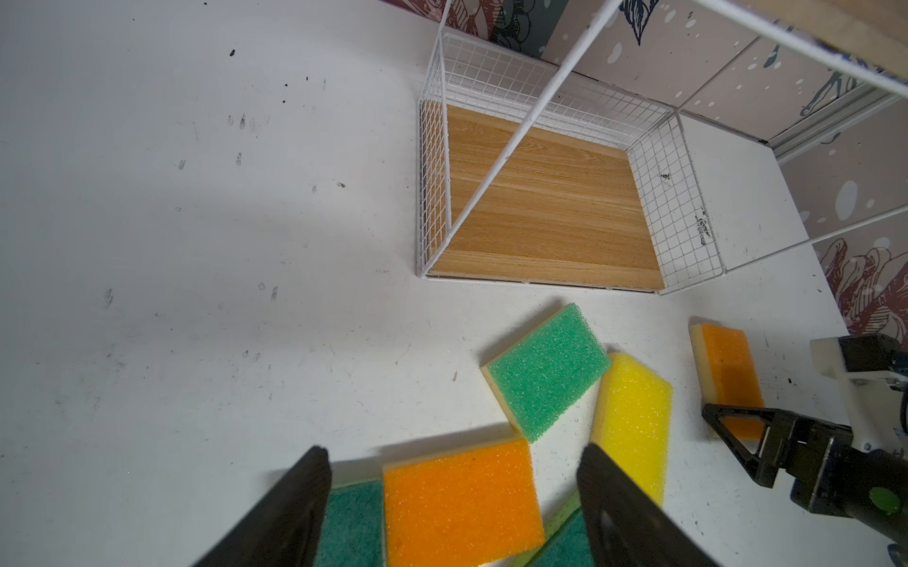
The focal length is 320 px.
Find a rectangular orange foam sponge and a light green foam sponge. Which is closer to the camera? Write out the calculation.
Rectangular orange foam sponge: pixel (461, 504), depth ≈ 23.0 cm
Light green foam sponge: pixel (540, 376), depth ≈ 28.2 cm
Comparison: 23.0 < 28.2
Closer to the camera: rectangular orange foam sponge
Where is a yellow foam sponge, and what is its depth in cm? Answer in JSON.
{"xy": [632, 416], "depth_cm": 30.1}
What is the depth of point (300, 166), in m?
0.292
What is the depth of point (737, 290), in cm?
45.0
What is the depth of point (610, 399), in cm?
30.3
